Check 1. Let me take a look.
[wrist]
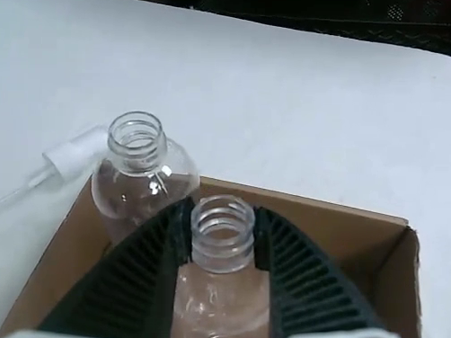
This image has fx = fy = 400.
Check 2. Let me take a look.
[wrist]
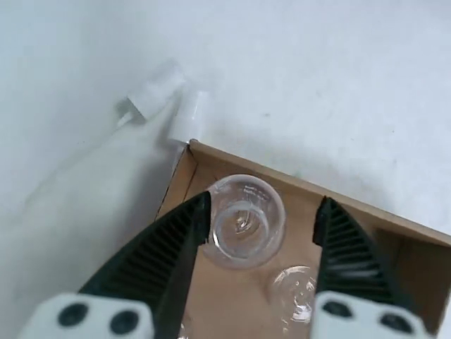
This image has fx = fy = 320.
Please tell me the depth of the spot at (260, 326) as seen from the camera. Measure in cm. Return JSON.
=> {"value_cm": 22.1}
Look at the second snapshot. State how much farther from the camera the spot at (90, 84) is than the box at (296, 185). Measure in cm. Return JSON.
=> {"value_cm": 6.8}
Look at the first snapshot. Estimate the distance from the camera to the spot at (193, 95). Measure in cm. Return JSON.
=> {"value_cm": 35.9}
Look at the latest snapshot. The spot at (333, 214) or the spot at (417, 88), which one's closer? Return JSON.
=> {"value": "spot at (333, 214)"}
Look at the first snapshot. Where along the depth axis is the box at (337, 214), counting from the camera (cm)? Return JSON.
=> {"value_cm": 19.8}
